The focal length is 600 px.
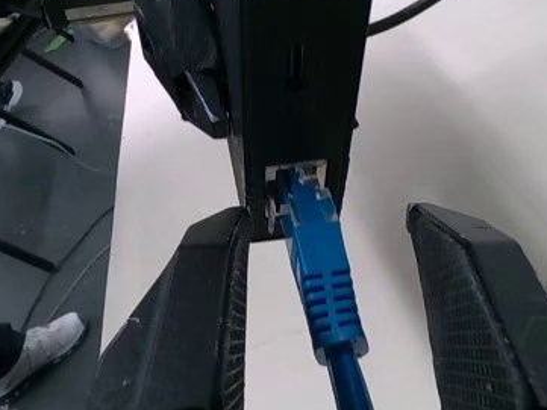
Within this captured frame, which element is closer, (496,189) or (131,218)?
(496,189)

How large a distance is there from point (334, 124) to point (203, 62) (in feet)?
0.095

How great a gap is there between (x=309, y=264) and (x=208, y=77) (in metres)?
0.042

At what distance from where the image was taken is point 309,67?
96mm

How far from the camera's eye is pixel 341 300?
0.314 ft

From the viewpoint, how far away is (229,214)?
94mm

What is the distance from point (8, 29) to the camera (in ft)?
0.813

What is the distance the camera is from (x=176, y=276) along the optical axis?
0.075 metres

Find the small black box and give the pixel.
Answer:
(287, 34)

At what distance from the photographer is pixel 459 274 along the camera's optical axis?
7.6 cm

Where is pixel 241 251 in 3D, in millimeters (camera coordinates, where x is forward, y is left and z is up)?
(88, 5, -7)

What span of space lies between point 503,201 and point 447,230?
0.561ft

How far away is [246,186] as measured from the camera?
11.5 cm

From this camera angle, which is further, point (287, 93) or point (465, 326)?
point (287, 93)

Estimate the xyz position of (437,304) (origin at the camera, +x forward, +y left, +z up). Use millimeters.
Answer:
(91, -25, -15)

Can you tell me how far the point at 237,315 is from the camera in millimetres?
75

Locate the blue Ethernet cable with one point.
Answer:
(326, 277)

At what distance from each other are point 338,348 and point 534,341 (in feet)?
0.116

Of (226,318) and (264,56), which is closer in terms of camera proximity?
(226,318)
